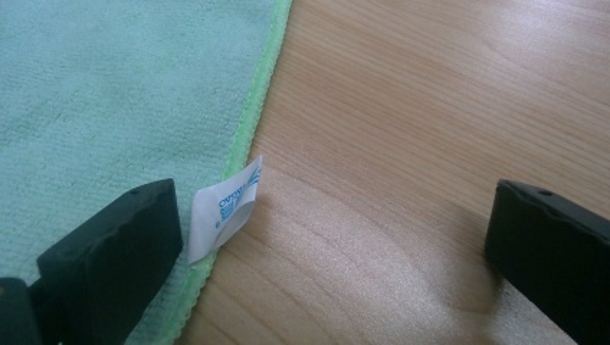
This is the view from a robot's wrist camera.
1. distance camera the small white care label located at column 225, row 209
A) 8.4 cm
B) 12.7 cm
A
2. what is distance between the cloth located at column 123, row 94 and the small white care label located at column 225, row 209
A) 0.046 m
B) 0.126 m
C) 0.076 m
C
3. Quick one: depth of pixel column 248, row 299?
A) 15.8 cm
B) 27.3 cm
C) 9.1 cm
C
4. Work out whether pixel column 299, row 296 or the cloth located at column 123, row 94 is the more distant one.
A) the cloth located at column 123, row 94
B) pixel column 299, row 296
A
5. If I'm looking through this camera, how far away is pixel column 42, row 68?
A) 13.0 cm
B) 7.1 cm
A
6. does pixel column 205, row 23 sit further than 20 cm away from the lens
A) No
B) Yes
A
